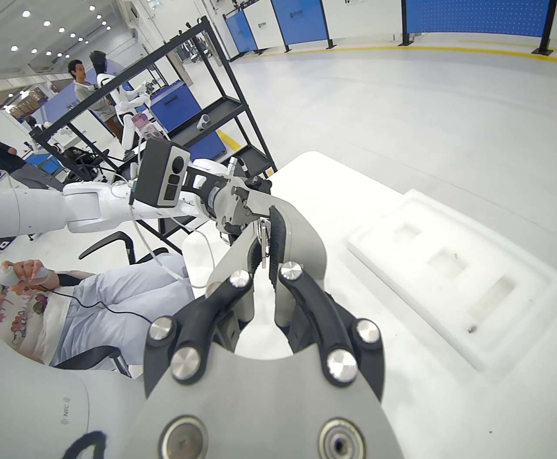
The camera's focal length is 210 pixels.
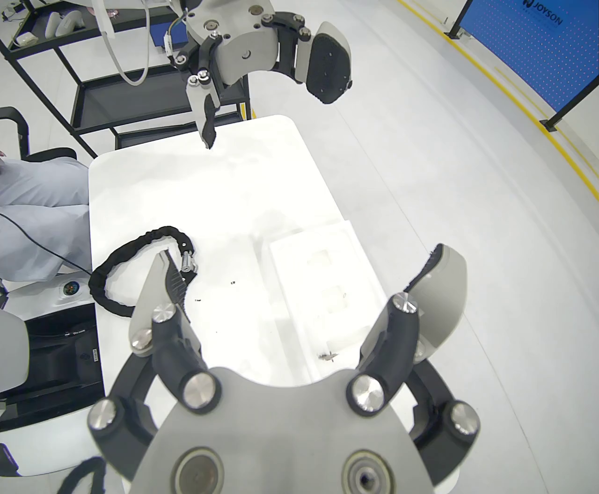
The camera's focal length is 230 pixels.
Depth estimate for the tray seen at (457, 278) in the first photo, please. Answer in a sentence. By my estimate, the tray seen at (457, 278) in the first photo is 34 cm from the camera.
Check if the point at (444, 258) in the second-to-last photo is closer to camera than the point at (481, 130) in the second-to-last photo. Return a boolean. True
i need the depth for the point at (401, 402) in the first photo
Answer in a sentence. The depth of the point at (401, 402) in the first photo is 30 cm.
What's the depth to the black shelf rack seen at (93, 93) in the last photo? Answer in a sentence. The black shelf rack seen at (93, 93) in the last photo has a depth from the camera of 98 cm.
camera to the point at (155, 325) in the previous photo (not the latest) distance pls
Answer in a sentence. Looking through the camera, the point at (155, 325) in the previous photo (not the latest) is about 7 cm away.
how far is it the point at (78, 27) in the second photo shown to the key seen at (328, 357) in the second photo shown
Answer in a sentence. The distance separating the point at (78, 27) in the second photo shown and the key seen at (328, 357) in the second photo shown is roughly 124 cm.
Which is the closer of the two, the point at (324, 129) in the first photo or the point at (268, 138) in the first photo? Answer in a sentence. Comparing the point at (324, 129) in the first photo and the point at (268, 138) in the first photo, the smaller distance from the camera belongs to the point at (324, 129) in the first photo.
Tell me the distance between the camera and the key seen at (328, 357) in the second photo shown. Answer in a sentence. The z-distance from the camera to the key seen at (328, 357) in the second photo shown is 42 cm.
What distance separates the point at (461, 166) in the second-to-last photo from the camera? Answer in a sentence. The distance from the camera to the point at (461, 166) in the second-to-last photo is 115 cm.
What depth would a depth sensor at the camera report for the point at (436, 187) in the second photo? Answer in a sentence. The camera depth at the point at (436, 187) in the second photo is 140 cm.
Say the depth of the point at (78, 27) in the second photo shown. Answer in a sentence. Seen from the camera, the point at (78, 27) in the second photo shown lies at a depth of 65 cm.
